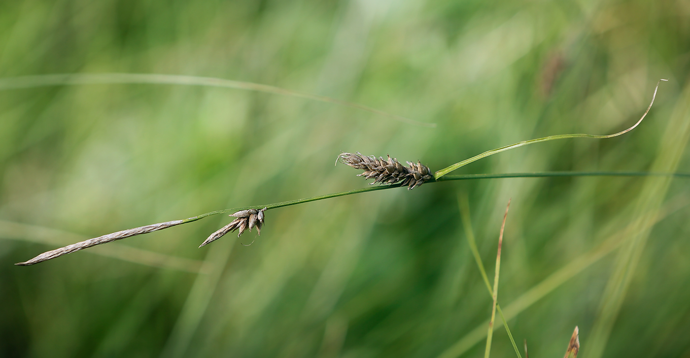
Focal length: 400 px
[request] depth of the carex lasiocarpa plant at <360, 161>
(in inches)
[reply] 3.6
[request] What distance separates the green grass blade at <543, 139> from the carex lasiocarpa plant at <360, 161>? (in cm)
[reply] 4.9
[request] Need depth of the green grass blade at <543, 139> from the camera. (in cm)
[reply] 10.1
